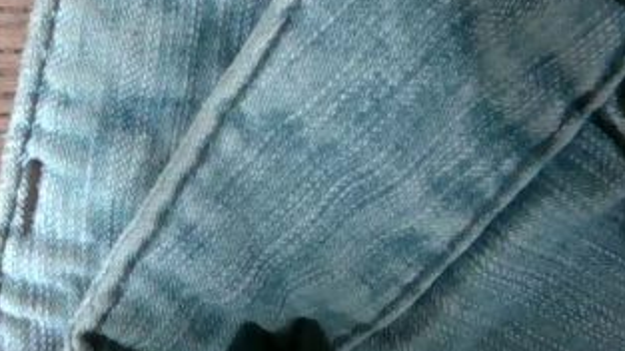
The 3D distance between the surface at [138, 66] and the surface at [366, 142] comes to 29 mm.
Relative to the camera, the surface at [138, 66] sits at a depth of 77 mm.
The surface at [204, 152] sits 80 mm from the camera.
The Euclidean distance from the surface at [0, 112] to the surface at [204, 152] measures 31 mm.
Judging by eye, the surface at [450, 342] is 94 mm from the camera.
The surface at [0, 112] appears at a camera distance of 87 mm.
